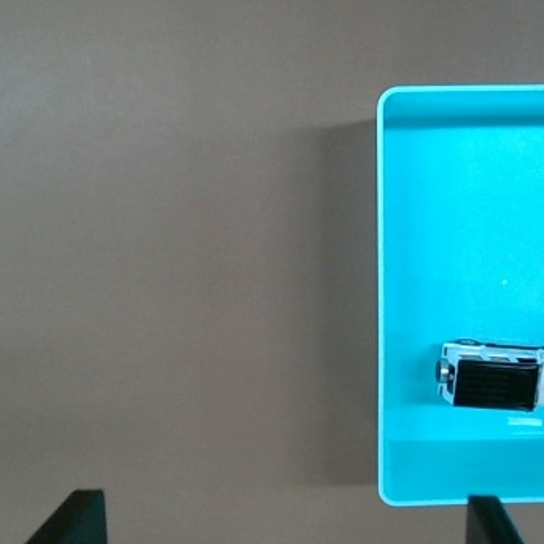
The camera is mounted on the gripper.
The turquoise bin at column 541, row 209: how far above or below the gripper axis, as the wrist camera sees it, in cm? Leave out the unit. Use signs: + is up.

8.1

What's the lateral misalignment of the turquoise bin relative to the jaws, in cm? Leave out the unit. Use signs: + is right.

19.8

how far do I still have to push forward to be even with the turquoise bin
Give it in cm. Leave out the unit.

38.4

